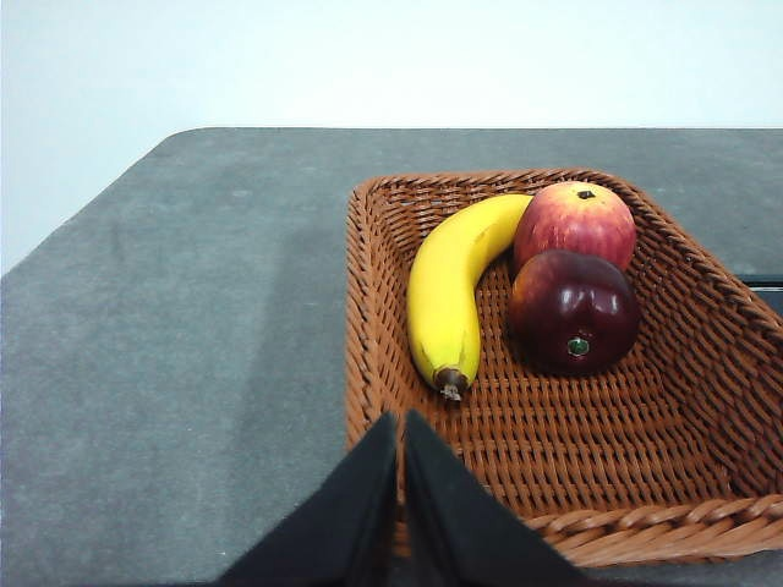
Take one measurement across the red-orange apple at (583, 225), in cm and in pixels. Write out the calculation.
Actual size ≈ 6.6 cm
Endpoints: (518, 225), (634, 225)
Size in pixels = 634 - 518 = 116 px
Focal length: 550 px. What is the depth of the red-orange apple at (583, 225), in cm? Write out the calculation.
Distance from the camera = focal length · actual size / size in pixels = 550 · 6.6 / 116 = 31.3 cm
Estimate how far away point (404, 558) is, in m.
0.180
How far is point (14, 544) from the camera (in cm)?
22.6
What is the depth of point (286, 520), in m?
0.080
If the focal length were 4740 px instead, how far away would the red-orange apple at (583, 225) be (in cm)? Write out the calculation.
Distance from the camera = focal length · actual size / size in pixels = 4740 · 6.6 / 116 = 269.7 cm
